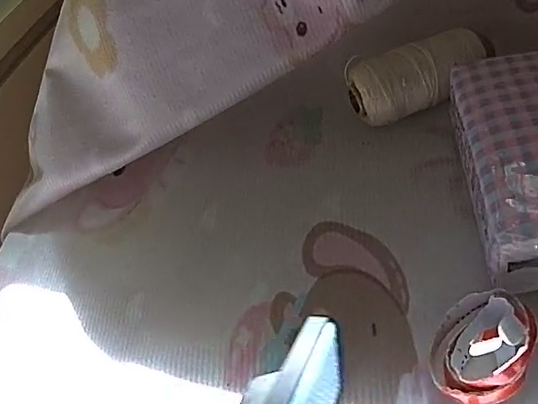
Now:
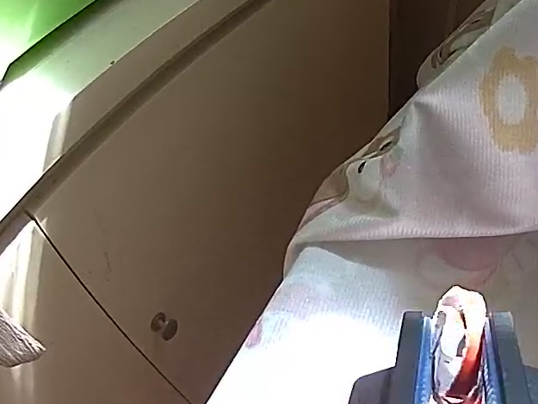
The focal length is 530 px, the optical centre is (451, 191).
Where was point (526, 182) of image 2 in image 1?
[125, 97]
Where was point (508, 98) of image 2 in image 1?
[85, 28]
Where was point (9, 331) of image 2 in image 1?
out of view
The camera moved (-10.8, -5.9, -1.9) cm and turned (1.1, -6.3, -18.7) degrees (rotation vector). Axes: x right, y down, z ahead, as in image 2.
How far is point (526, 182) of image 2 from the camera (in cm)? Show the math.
Same point in image 1: (125, 97)
Lens distortion: too large to triangulate
Depth ≈ 19.2 cm
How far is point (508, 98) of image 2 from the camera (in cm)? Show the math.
Same point in image 1: (85, 28)
Lens distortion: too large to triangulate
Depth ≈ 18.2 cm
